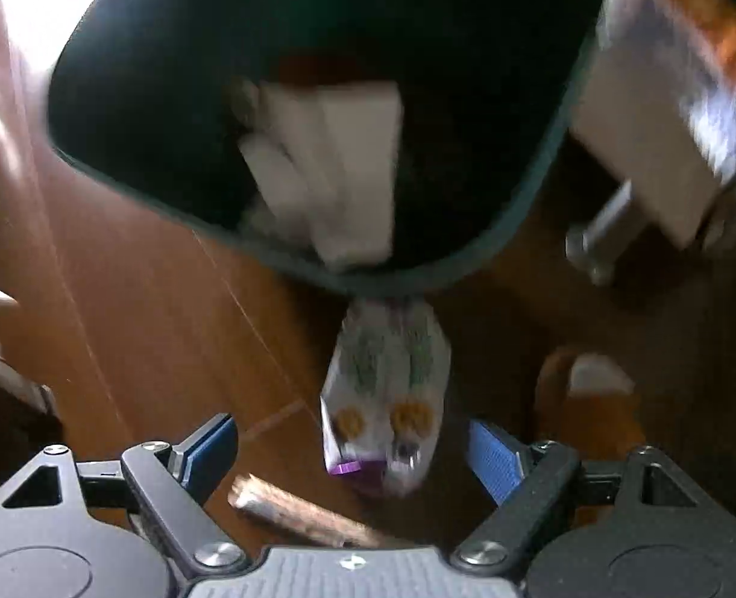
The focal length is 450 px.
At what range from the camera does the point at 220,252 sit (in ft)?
1.353

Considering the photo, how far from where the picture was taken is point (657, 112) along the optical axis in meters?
0.249

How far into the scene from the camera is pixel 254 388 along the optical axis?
36.1cm

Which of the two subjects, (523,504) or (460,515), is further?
(460,515)

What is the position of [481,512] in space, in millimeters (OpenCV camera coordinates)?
(98, 181, 343)

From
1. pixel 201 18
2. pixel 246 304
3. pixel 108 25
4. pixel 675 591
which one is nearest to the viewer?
pixel 675 591

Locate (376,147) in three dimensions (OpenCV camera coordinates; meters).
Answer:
(0.004, -0.065, 0.184)

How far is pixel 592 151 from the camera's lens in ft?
1.070

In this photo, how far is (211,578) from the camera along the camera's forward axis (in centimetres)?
5.2

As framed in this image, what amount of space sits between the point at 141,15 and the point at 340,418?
1.007 feet

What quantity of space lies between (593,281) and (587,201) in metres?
0.128

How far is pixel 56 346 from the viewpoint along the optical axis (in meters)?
0.339

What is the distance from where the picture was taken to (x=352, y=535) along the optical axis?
0.307 metres

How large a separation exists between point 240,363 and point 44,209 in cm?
29.7

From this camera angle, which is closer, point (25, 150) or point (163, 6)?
point (163, 6)

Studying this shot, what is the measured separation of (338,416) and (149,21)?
11.87 inches

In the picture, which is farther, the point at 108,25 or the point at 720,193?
the point at 720,193

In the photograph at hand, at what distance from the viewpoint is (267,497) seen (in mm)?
316

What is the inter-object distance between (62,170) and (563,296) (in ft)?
1.948

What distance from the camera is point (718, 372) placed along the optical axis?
1.500 ft

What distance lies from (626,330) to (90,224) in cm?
60.1

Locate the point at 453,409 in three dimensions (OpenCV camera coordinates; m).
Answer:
(0.076, 0.097, 0.383)

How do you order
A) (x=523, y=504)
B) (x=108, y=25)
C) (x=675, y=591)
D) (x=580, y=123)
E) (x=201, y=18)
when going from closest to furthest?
(x=675, y=591)
(x=523, y=504)
(x=108, y=25)
(x=201, y=18)
(x=580, y=123)
